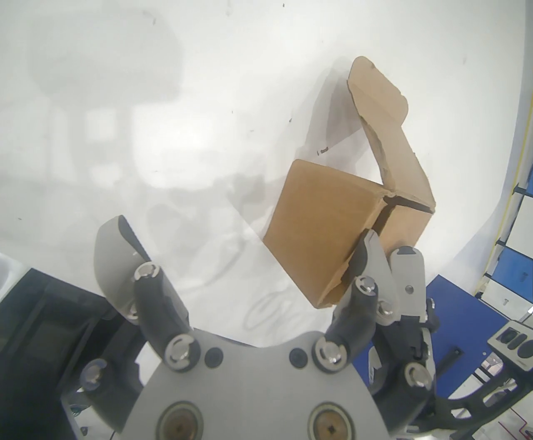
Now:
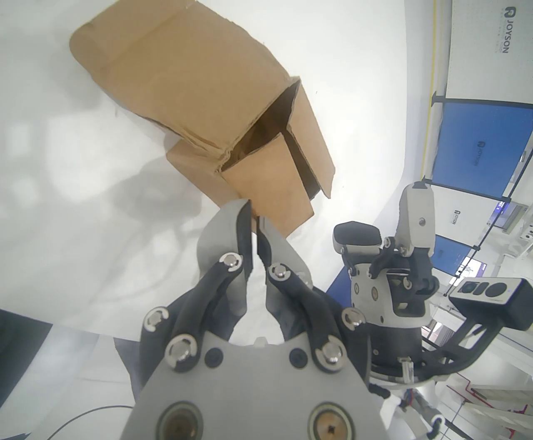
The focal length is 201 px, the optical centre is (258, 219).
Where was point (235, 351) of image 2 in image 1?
on the gripper
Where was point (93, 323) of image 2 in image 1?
[232, 333]
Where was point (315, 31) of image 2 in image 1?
[439, 103]
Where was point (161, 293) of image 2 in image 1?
[275, 315]
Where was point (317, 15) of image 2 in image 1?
[443, 88]
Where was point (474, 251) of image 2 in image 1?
out of view
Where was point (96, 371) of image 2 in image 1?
hidden
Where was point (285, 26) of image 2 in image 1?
[414, 107]
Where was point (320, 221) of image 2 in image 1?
hidden
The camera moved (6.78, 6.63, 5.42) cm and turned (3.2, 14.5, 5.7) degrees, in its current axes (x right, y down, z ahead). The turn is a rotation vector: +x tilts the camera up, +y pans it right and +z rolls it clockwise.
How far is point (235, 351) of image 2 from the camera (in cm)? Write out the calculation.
In image 1: it moves with the camera, so can't triangulate
Depth ≈ 6.0 cm
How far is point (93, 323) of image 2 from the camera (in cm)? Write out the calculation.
In image 1: (232, 333)
Lens distortion: too large to triangulate
Depth ≈ 16.3 cm
